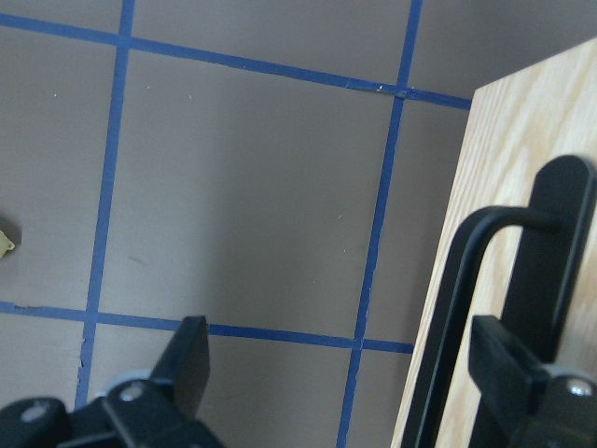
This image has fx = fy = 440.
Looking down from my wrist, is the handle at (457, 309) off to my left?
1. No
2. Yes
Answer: 1
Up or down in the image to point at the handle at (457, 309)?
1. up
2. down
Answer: 1
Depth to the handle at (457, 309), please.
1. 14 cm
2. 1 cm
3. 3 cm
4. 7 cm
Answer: 1
